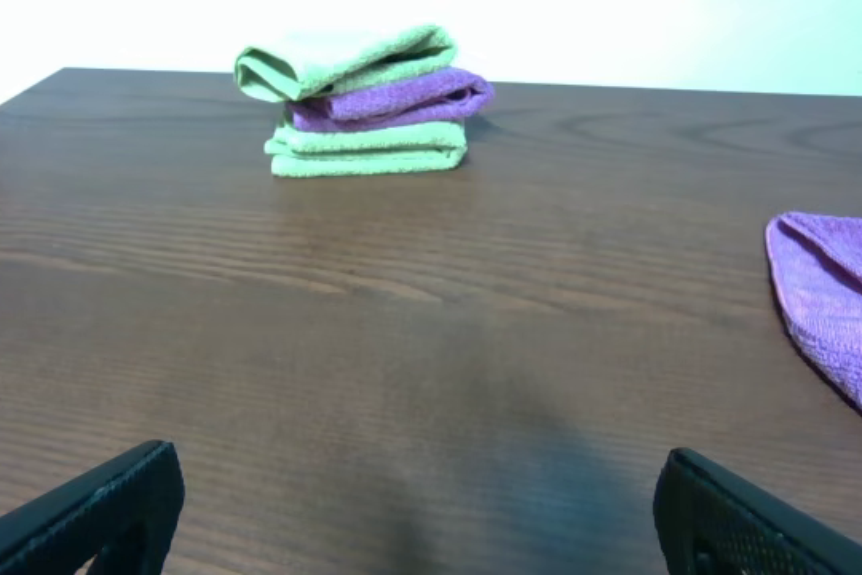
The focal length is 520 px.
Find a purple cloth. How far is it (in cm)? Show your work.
Pixel: (444, 95)
Edges: (297, 127), (490, 85)
Apparent span = sqrt((490 - 297)^2 + (127 - 85)^2) = 198 px
Physical span ≈ 16.1 cm
Depth = focal length * physical span / apparent span = 520 * 16.1 / 198 = 42.3 cm
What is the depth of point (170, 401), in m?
0.272
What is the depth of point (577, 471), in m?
0.238
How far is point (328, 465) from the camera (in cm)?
24.3
